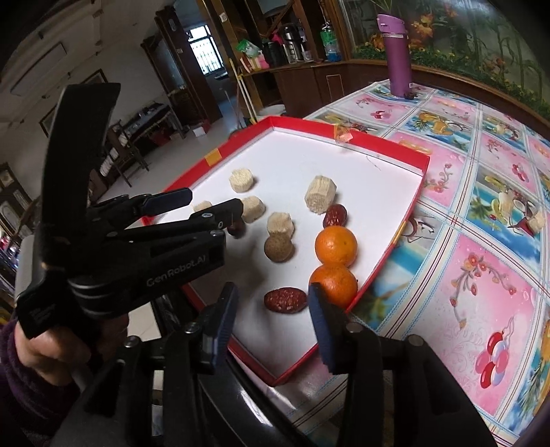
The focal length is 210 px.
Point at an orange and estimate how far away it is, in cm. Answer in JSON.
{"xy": [339, 283], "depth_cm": 12.1}
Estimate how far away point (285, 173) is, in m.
0.252
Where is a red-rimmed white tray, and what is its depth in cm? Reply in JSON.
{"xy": [377, 174], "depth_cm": 21.5}
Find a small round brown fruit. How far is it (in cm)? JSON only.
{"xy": [277, 247], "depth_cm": 16.7}
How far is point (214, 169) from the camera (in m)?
0.298
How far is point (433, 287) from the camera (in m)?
0.126
